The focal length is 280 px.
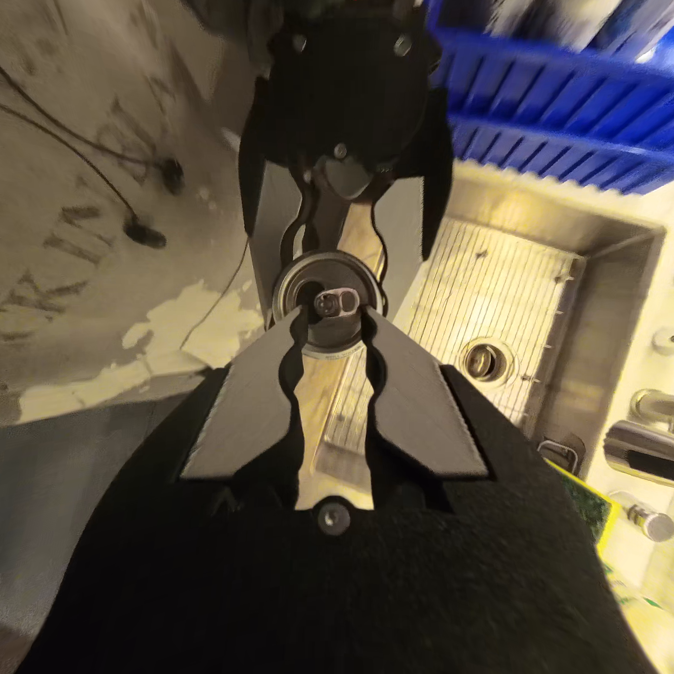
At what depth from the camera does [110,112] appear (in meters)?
0.16

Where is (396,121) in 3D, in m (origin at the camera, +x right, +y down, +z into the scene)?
(0.026, -0.095, 0.125)

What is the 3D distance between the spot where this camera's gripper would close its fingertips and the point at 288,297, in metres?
0.03

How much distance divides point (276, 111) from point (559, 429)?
0.66 metres

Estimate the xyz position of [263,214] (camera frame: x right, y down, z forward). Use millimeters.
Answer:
(-41, -67, 155)

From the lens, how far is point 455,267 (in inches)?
25.07

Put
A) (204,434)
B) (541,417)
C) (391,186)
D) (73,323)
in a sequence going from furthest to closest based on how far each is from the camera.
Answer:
(541,417) > (73,323) > (391,186) > (204,434)

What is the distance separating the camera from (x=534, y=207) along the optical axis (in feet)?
1.66

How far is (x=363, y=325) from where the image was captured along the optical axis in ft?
0.42

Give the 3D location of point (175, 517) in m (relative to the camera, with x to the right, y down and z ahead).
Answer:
(-0.032, 0.035, 0.055)

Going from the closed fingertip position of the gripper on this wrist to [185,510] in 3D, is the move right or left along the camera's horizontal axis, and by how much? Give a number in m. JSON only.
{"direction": "left", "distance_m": 0.030}

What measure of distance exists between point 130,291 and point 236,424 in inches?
7.29

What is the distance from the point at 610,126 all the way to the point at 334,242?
382 mm

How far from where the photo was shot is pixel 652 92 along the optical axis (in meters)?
0.30

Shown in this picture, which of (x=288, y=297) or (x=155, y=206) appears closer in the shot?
(x=288, y=297)

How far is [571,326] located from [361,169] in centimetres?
65.6

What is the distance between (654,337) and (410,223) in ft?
1.80

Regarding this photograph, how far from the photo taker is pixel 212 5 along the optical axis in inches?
8.22

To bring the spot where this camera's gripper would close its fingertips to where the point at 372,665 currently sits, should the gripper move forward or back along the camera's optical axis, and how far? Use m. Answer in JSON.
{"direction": "back", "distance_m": 0.116}

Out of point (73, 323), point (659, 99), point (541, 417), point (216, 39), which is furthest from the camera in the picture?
point (541, 417)

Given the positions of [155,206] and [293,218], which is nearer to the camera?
[293,218]

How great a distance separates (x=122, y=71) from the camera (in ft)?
0.51

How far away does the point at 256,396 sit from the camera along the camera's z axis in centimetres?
8.3

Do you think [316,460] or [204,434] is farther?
[316,460]

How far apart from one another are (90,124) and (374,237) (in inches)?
15.22

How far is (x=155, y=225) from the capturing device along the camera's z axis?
19.4cm

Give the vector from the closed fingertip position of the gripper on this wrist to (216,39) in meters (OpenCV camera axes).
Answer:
(-0.098, -0.226, 0.075)
